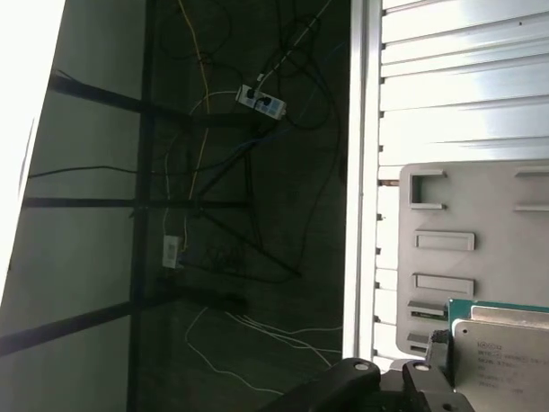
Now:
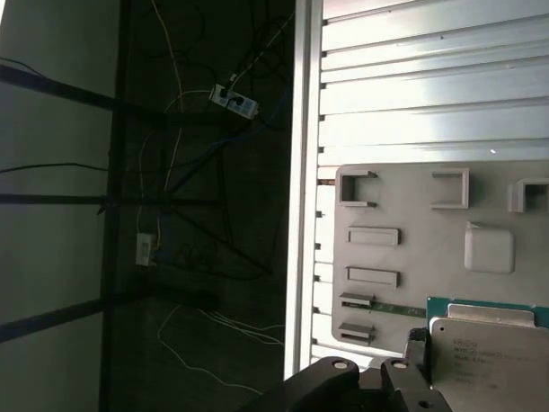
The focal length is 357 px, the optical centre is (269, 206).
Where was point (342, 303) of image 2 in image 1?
[411, 313]
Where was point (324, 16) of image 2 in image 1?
[384, 6]
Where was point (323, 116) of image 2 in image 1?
[382, 112]
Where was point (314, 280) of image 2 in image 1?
[375, 287]
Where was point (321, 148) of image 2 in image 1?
[380, 147]
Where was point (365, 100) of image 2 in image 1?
[431, 94]
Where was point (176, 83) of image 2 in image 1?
[202, 84]
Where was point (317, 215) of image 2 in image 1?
[378, 218]
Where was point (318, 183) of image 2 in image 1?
[379, 183]
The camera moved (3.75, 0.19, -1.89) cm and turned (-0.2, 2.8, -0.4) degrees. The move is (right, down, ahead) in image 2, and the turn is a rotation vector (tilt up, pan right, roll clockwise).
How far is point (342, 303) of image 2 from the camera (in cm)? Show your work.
In image 1: (411, 313)
Lens distortion: small
With the camera's turn undone = (411, 313) rotated by (0.2, -2.8, 0.4) degrees = (390, 311)
Shift in x = 390 - 342 = 48 px
Pixels from centre = 390 - 269 = 121 px
Depth = (focal length * move right - pixels from centre * move ahead) / shift = (357 * 3.75 - 121 * (-1.89)) / 48 = (1338.75 - (-228.69)) / 48 = 1567.44 / 48 = 32.7 cm
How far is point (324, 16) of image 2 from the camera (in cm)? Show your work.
In image 1: (384, 6)
Lens distortion: small
With the camera's turn undone = (384, 6) rotated by (0.2, -2.8, 0.4) degrees = (367, 8)
Shift in x = 367 - 324 = 43 px
Pixels from centre = 367 - 269 = 98 px
Depth = (focal length * move right - pixels from centre * move ahead) / shift = (357 * 3.75 - 98 * (-1.89)) / 43 = (1338.75 - (-185.22)) / 43 = 1523.97 / 43 = 35.4 cm
